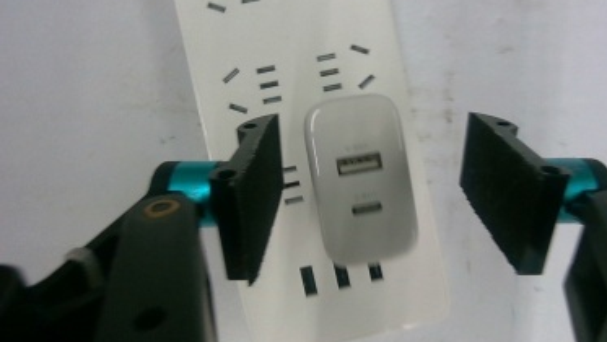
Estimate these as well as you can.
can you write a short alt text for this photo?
a dark two-fingered gripper hovers over a small white device with ports, resting on a pale board with slots cut in it.
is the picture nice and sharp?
not really, it's a bit soft and grainy, and the closest parts of the gripper are blurry.
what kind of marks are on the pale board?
short dark slots, some straight and some slanted
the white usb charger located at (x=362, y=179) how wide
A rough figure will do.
Looks like 4 centimetres.
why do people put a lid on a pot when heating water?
it keeps the heat and steam in, so the water boils faster.
